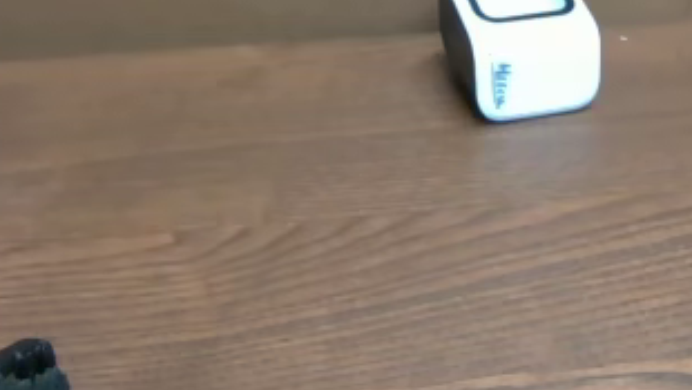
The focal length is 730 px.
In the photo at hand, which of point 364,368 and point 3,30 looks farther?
point 3,30

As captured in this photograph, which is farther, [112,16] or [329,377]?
[112,16]

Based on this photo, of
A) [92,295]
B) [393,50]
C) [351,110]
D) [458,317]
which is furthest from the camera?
[393,50]

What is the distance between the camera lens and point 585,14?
1.509 ft

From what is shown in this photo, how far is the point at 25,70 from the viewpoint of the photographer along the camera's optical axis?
1.967 ft

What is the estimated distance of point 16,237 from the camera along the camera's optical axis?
419mm

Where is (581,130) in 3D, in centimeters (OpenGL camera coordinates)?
(15.4, 4.2, -45.9)

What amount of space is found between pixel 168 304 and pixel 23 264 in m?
0.09

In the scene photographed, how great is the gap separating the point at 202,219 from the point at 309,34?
0.25 m

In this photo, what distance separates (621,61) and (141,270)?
1.240 ft

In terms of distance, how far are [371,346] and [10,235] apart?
0.719ft

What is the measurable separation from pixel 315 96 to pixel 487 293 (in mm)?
232

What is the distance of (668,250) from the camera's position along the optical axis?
0.36 meters

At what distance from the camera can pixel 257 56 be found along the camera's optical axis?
1.931ft

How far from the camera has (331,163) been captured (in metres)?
0.45

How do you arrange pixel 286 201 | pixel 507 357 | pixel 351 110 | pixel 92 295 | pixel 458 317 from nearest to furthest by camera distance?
pixel 507 357 < pixel 458 317 < pixel 92 295 < pixel 286 201 < pixel 351 110

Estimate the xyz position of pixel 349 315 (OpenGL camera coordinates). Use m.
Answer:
(0.003, -0.055, -0.345)

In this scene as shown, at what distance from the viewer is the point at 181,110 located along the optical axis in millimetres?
526

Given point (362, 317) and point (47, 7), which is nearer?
point (362, 317)

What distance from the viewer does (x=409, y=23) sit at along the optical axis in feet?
2.00

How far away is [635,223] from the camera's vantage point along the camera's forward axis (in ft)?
1.24

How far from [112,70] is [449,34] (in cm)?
26.9

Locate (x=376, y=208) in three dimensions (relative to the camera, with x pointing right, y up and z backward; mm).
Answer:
(18, -7, -411)
